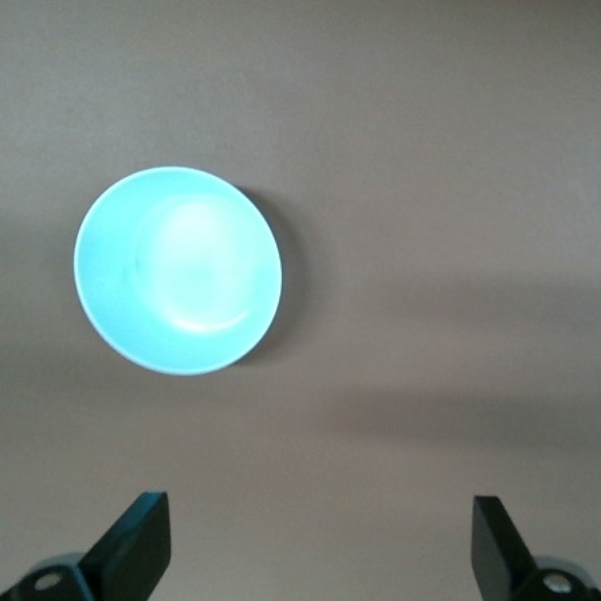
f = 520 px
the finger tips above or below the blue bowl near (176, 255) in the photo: below
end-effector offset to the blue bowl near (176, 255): 106 mm left, then 80 mm up, then 181 mm forward
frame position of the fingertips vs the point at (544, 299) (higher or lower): lower
